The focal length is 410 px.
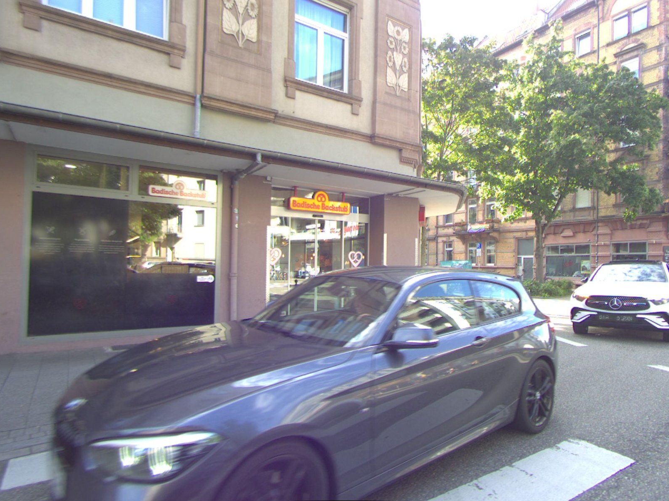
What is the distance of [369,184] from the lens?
9.09 metres

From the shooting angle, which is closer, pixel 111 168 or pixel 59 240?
pixel 59 240

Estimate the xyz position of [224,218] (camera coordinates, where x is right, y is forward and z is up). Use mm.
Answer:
(-2030, 7705, 569)

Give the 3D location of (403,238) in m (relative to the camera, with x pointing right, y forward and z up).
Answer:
(1.68, 10.02, 0.29)

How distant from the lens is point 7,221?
6.05 meters

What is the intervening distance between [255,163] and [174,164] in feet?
4.57

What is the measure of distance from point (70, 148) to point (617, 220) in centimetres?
2907

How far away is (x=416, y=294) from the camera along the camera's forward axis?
2876 millimetres

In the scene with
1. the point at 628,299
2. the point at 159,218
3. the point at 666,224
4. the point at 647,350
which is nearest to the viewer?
the point at 647,350

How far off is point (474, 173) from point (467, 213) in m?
19.3

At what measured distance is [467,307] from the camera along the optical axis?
3.91m

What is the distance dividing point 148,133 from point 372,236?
5.47m

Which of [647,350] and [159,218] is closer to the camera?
[647,350]

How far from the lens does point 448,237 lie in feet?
124

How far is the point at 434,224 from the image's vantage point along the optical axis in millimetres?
39152

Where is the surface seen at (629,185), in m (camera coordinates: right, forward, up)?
(14.93, 20.40, 3.18)

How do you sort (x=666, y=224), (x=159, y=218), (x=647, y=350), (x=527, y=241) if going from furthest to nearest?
(x=527, y=241)
(x=666, y=224)
(x=159, y=218)
(x=647, y=350)

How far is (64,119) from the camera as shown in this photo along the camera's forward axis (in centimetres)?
556

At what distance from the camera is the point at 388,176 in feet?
27.9

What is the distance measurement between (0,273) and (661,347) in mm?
11308

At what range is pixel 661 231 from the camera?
930 inches

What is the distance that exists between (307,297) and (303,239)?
1553cm

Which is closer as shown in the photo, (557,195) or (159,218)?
(159,218)
